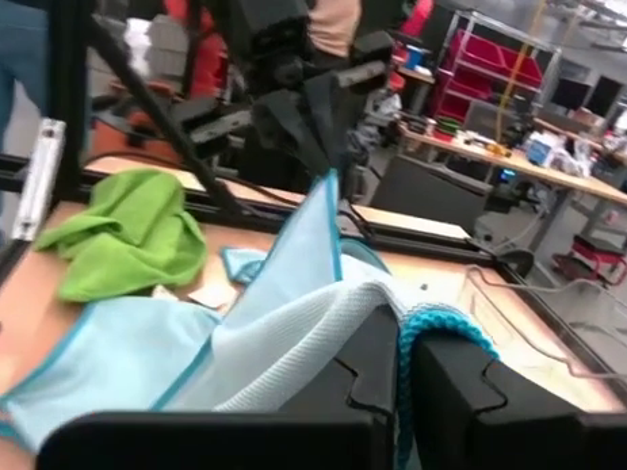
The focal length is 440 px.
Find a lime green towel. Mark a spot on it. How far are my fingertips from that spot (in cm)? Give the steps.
Where the fingertips would meet: pixel (396, 321), depth ≈ 10.9 cm
Lime green towel: pixel (130, 243), depth ≈ 47.7 cm
Ahead = object depth - fingertip depth = 47.7 - 10.9 = 36.8 cm
Right of the fingertips ≈ -25.5 cm
Down from the fingertips ≈ -2.3 cm
Straight-line distance = √(ahead² + right² + down²) = √(36.8² + (-25.5)² + (-2.3)²) = 44.8 cm
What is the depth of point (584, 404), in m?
0.549
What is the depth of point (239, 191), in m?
0.761
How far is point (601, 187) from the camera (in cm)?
295.6
